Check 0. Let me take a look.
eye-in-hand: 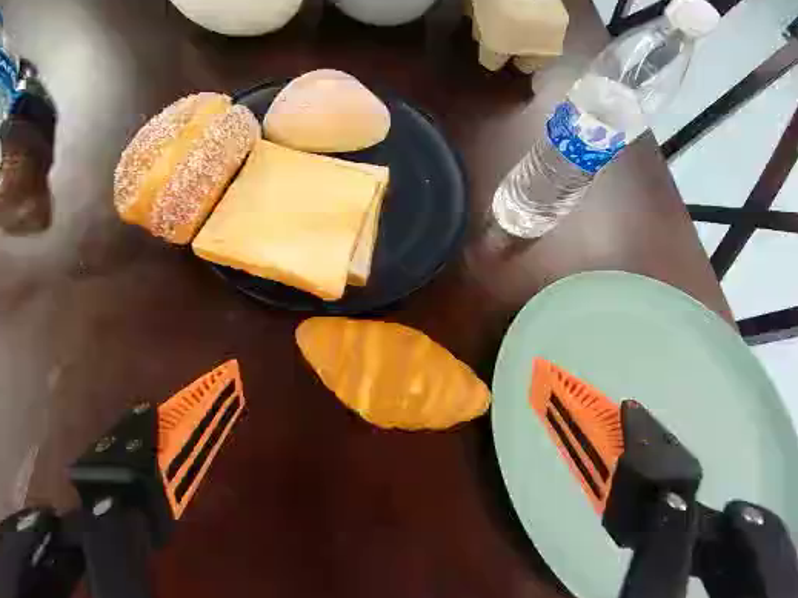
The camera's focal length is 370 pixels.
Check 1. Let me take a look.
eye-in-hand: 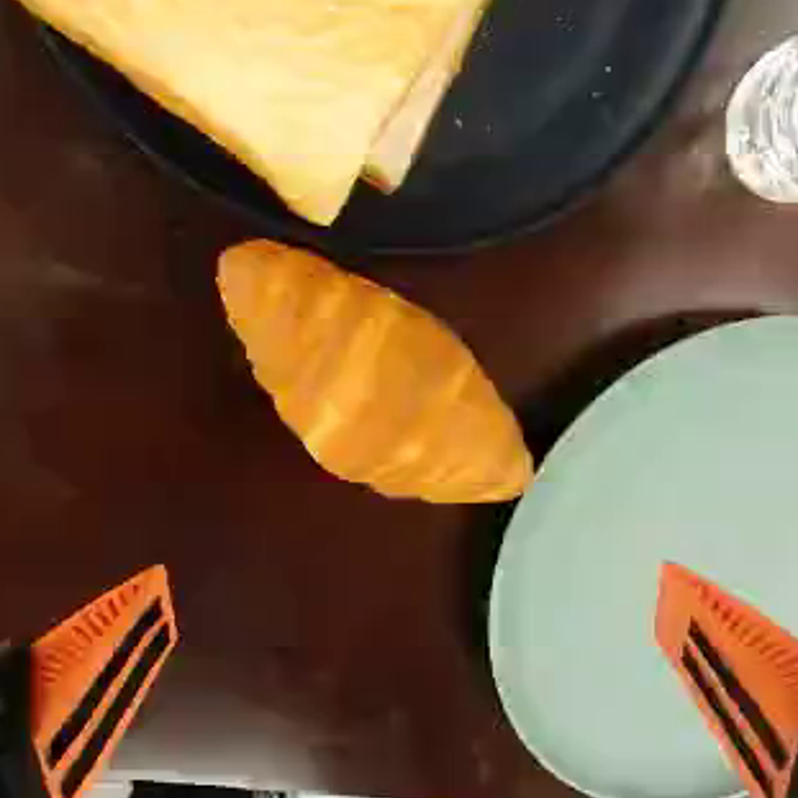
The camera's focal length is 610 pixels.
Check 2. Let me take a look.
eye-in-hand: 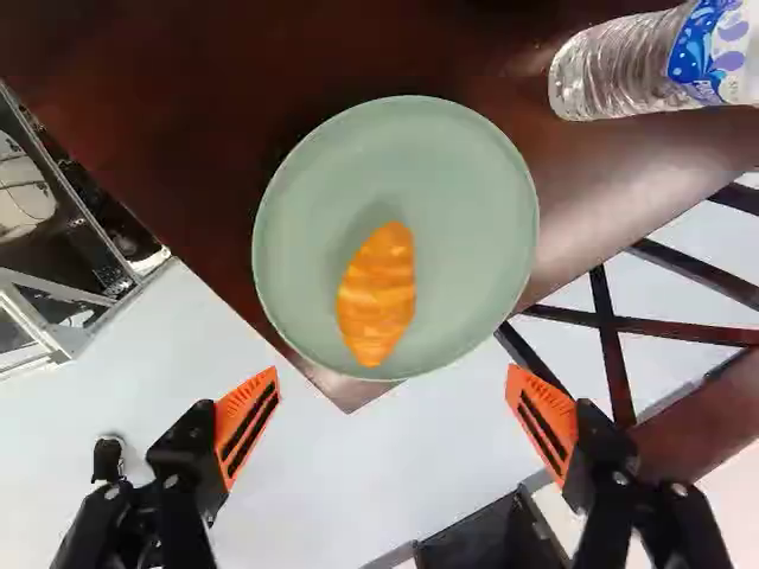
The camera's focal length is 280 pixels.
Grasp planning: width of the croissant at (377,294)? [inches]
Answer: about 2.6 in
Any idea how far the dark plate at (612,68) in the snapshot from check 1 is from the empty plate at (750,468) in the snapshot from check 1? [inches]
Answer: about 7.4 in
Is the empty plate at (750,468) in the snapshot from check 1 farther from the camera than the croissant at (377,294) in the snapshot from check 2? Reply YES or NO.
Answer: YES
